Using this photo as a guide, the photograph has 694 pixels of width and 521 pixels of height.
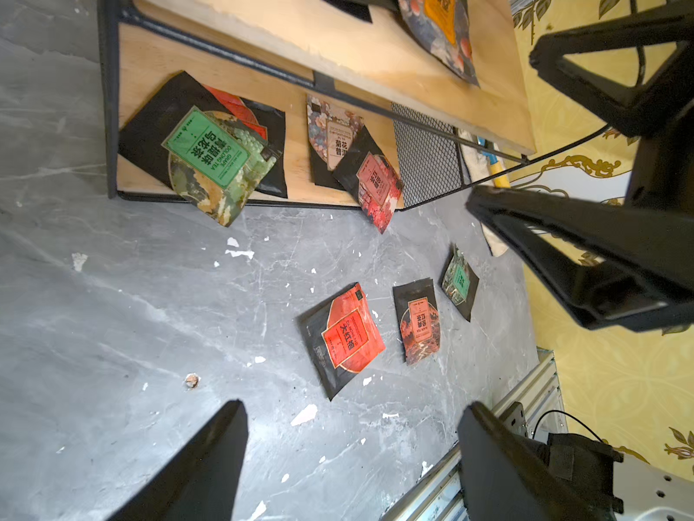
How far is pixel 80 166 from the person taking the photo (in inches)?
7.46

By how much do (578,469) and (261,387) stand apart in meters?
0.37

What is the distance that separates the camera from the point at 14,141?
0.564 ft

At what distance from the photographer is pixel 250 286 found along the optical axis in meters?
0.25

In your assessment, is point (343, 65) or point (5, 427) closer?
point (343, 65)

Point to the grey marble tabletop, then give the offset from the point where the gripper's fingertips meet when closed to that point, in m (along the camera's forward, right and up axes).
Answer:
(66, 315), offset (0.081, -0.172, 0.017)

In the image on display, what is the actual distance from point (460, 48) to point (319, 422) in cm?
30.1

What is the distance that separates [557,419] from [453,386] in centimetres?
39.5

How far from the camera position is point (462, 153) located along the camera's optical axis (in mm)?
503

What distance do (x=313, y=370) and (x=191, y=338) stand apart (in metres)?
0.11

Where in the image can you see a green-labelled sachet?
(209, 153)

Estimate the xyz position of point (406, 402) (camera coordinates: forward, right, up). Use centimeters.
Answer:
(35.1, 7.1, -15.8)

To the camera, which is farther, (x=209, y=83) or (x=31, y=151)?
(x=209, y=83)

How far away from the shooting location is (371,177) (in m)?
0.33

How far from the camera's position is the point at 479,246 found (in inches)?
20.04

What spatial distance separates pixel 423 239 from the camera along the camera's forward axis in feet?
1.35

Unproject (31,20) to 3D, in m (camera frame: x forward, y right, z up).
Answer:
(0.182, -0.201, 0.143)

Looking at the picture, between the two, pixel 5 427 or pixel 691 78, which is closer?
pixel 691 78

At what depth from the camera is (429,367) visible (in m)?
0.39
